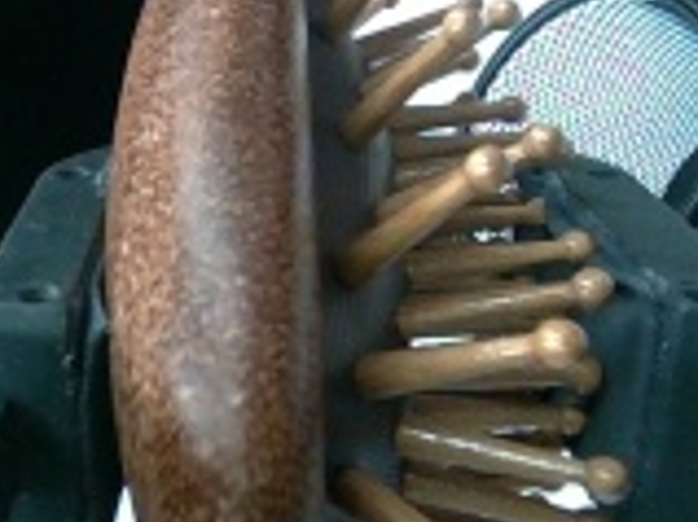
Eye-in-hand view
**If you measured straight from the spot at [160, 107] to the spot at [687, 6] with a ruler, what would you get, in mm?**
My estimate is 197 mm.

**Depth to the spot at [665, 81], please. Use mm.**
That's 254 mm.

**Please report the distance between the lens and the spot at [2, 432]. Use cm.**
Looks like 7.4 cm.

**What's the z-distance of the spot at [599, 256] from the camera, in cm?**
The camera is 8.9 cm from the spot at [599, 256].

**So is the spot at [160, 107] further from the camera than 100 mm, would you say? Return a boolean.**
False

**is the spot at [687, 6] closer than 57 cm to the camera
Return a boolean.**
True

